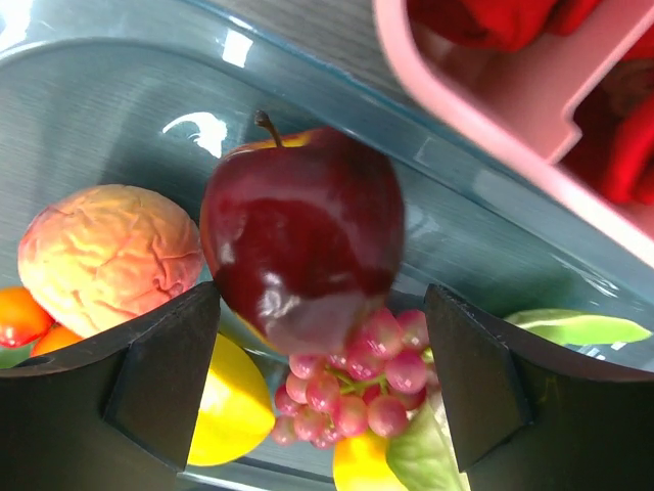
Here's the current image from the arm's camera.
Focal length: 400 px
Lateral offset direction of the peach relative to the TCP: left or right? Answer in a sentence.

With the gripper as reference, the peach sits to the left.

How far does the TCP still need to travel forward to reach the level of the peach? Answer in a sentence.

For the fingertips to be even with the peach, the arm must advance 0.7 cm.

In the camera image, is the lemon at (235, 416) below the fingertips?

Yes.

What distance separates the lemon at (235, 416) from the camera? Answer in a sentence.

Looking through the camera, the lemon at (235, 416) is about 21.1 cm away.

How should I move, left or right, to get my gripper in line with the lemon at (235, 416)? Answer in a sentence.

Aligning the TCP with the lemon at (235, 416) requires a shift to the left.

